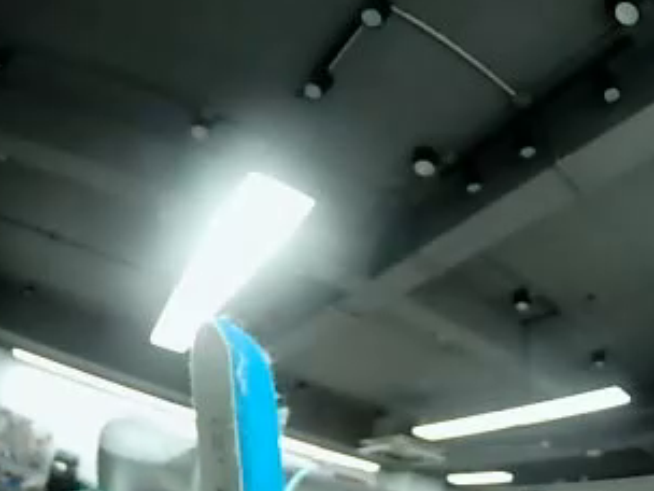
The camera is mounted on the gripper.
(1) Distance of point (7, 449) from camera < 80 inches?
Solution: nope
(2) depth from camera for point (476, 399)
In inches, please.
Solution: 170.5
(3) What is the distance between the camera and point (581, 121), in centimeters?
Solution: 173.3
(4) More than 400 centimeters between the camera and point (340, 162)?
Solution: nope
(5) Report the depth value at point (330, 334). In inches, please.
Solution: 156.1
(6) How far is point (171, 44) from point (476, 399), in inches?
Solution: 162.1
